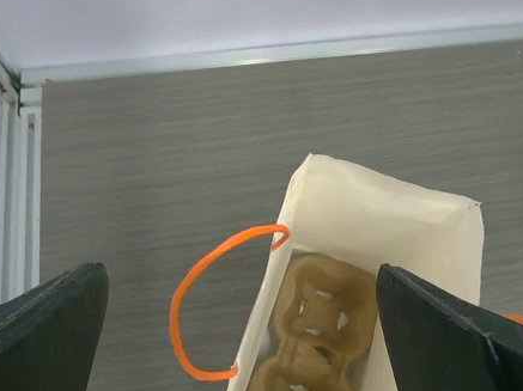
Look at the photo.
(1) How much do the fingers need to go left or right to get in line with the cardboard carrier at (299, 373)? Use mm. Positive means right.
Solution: +55
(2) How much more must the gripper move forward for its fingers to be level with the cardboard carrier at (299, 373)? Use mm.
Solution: 104
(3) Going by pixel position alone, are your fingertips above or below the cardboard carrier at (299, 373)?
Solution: above
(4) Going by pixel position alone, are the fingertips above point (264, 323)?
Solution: yes
